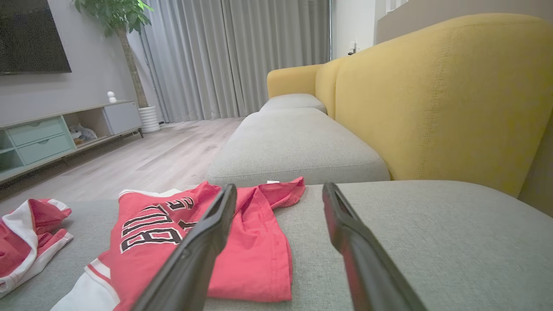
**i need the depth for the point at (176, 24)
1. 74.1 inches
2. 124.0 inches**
2

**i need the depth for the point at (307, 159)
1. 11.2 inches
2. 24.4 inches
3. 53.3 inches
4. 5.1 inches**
2

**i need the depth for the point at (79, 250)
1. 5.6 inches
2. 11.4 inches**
2

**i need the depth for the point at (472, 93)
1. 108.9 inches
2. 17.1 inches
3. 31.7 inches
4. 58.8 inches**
2

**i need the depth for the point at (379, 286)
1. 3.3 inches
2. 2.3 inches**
2

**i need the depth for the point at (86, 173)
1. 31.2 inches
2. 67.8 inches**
2

